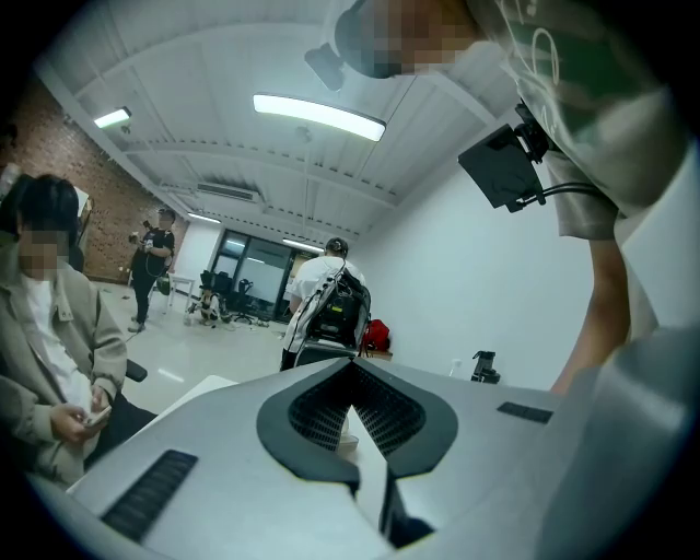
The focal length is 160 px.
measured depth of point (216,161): 173 centimeters
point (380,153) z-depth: 156 centimeters
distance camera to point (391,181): 191 centimeters
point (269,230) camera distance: 357 centimeters
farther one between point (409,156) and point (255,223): point (255,223)
